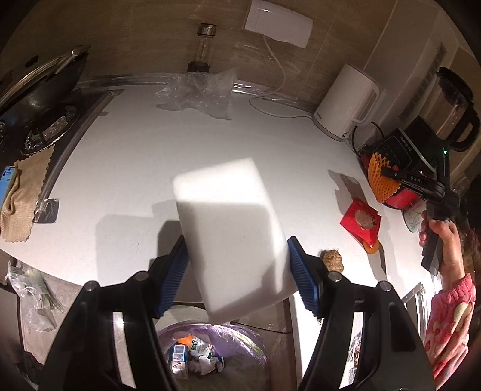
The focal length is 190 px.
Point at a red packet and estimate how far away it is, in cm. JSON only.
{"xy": [361, 220], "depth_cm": 32.8}
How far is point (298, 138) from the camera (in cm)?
46.6
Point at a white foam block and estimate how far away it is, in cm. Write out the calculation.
Location: (236, 242)
Opposite edges: (188, 252), (281, 226)
Size in pixels = √((281 − 188)² + (252 − 226)²) = 97 px
Physical size ≈ 6.0 cm
Distance = focal length × physical size / size in pixels = 190 × 6.0 / 97 = 11.8 cm
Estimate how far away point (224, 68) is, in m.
0.48
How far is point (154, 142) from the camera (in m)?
0.33
